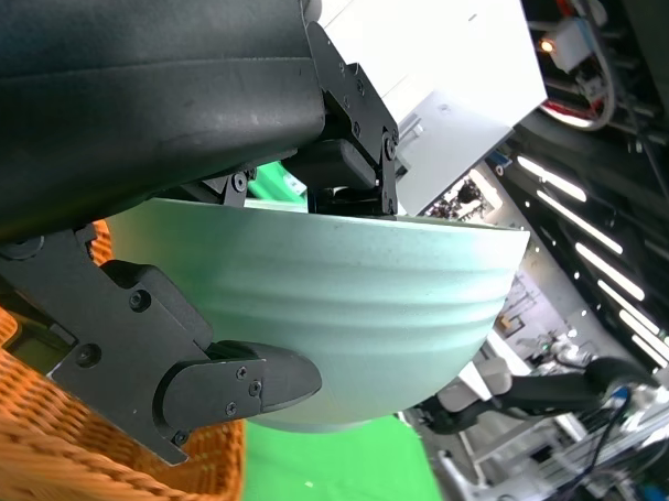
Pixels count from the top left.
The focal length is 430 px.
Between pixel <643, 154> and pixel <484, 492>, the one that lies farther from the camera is pixel <643, 154>.
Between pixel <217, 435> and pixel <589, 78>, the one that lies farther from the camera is pixel <589, 78>.
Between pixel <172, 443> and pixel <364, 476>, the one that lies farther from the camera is pixel <364, 476>.
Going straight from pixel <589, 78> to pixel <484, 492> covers 13.7 feet.
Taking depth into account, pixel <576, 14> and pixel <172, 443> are 16.6 feet apart.
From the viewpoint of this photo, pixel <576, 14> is 13.1 feet away.
